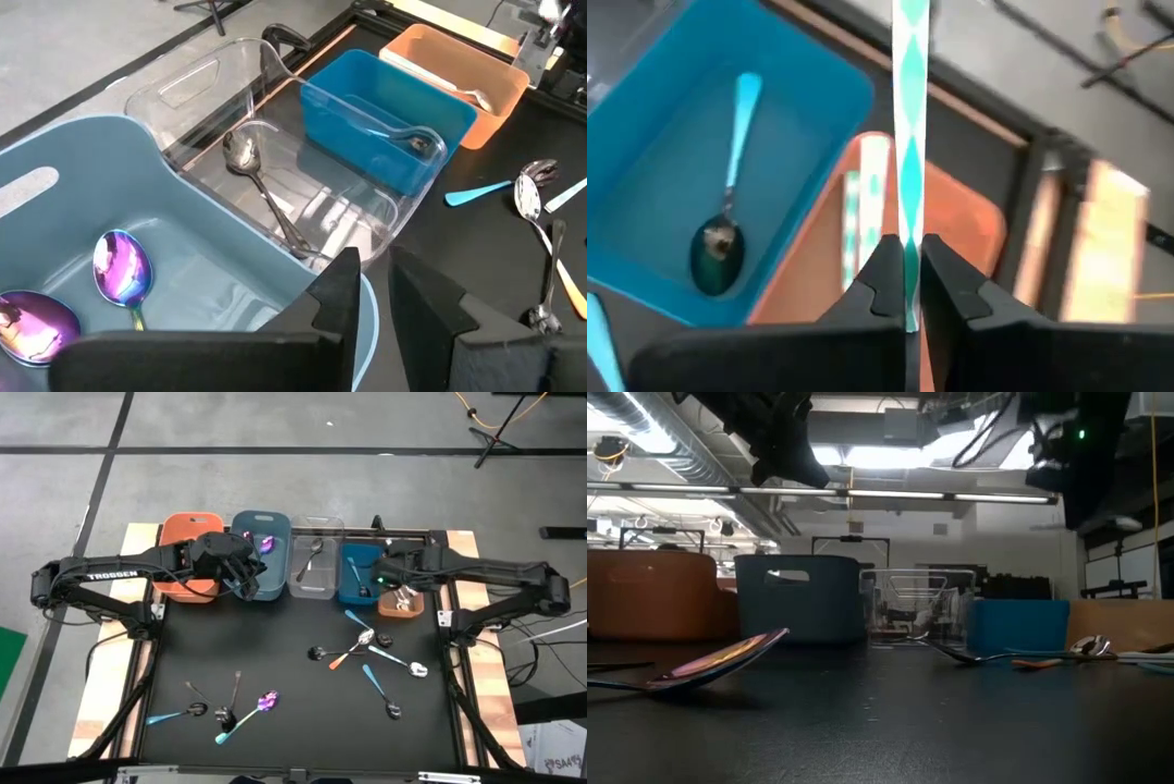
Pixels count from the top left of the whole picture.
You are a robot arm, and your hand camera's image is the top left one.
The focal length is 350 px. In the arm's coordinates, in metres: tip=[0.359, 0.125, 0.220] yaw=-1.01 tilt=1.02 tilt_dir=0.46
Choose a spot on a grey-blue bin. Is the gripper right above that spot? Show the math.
Grey-blue bin: at (57, 188)
Where the gripper would land: (311, 390)
Offset right in the image ~ -0.209 m
Offset up in the image ~ 0.119 m
Image right, in the arm's axes = (cos(yaw), sin(yaw)) = (cos(-1.01), sin(-1.01)) = (0.532, -0.847)
Image up, in the arm's axes = (-sin(yaw), cos(yaw)) = (0.847, 0.532)
Move = offset right * image right + offset up * image up = -0.209 * (0.532, -0.847) + 0.119 * (0.847, 0.532) = (-0.010, 0.240) m
Target = tip + move = (0.359, 0.125) + (-0.010, 0.240) = (0.349, 0.365) m
Length of the move = sqrt((-0.010)**2 + 0.240**2) = 0.240 m
Lined up (within 0.02 m)? 0.240 >= 0.02, so no
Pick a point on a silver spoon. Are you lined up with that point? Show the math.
Silver spoon: at (249, 164)
Where the gripper would land: (311, 390)
Offset right in the image ~ -0.082 m
Offset up in the image ~ 0.225 m
Image right, in the arm's axes = (cos(yaw), sin(yaw)) = (cos(-1.01), sin(-1.01)) = (0.532, -0.847)
Image up, in the arm's axes = (-sin(yaw), cos(yaw)) = (0.847, 0.532)
Move = offset right * image right + offset up * image up = -0.082 * (0.532, -0.847) + 0.225 * (0.847, 0.532) = (0.147, 0.189) m
Target = tip + move = (0.359, 0.125) + (0.147, 0.189) = (0.506, 0.314) m
Length of the move = sqrt(0.147**2 + 0.189**2) = 0.239 m
Lined up (within 0.02 m)? 0.239 >= 0.02, so no
